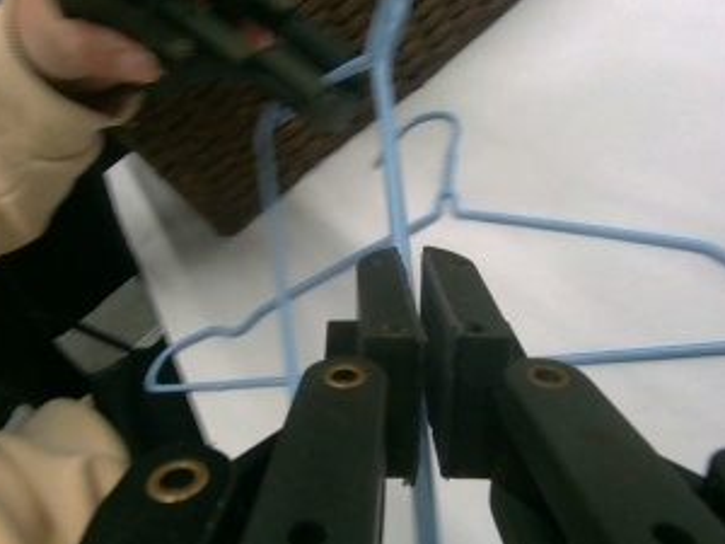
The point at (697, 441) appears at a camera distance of 0.19 metres.
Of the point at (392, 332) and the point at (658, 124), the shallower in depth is the point at (392, 332).
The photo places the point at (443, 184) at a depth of 0.32 metres.
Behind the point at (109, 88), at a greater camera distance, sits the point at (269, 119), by 0.09 metres.
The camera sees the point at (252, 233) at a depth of 0.39 metres.
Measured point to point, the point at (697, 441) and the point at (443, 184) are 0.19 metres apart.
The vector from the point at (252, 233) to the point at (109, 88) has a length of 0.14 metres.
